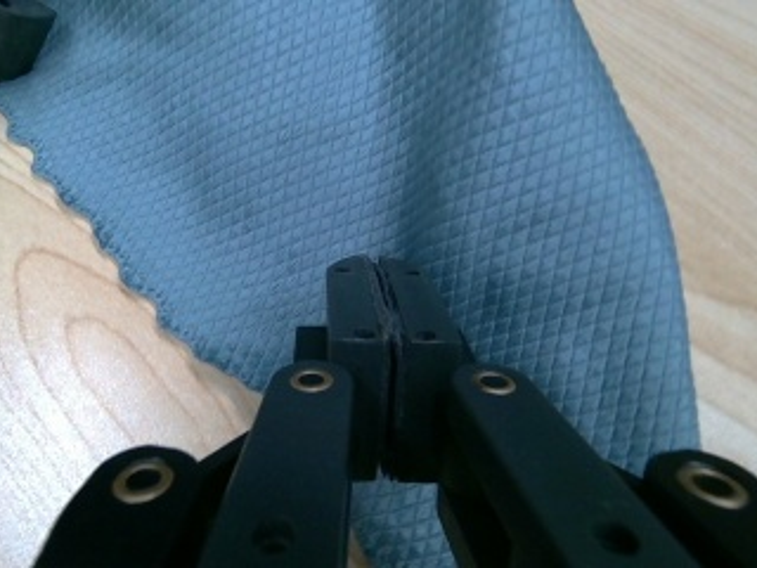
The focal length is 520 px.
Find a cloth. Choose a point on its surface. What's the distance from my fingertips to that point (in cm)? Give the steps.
Where the fingertips would meet: at (370, 323), depth ≈ 11.2 cm
Cloth: at (270, 136), depth ≈ 10.7 cm
Forward = object depth − fingertip depth = 10.7 − 11.2 = -0.5 cm
Right of the fingertips ≈ -2.1 cm
Down from the fingertips ≈ -3.9 cm
Straight-line distance = √(forward² + right² + down²) = √((-0.5)² + (-2.1)² + (-3.9)²) = 4.5 cm
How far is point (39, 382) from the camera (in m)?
0.107
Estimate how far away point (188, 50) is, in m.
0.117
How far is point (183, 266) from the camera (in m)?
0.103
